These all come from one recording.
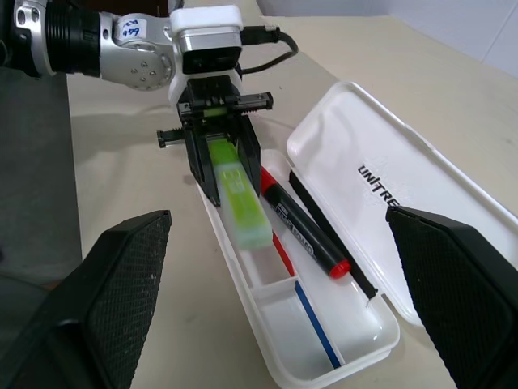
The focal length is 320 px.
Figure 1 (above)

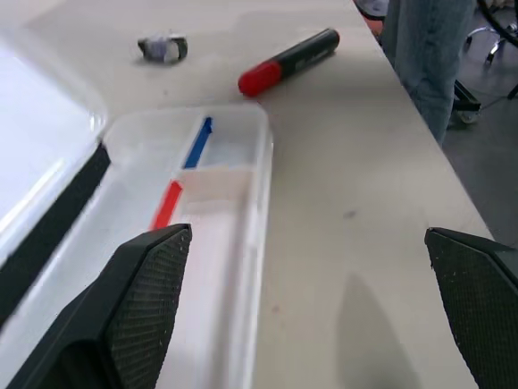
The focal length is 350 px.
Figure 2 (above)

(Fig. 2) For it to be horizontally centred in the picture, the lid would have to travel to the right.
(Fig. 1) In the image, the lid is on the right.
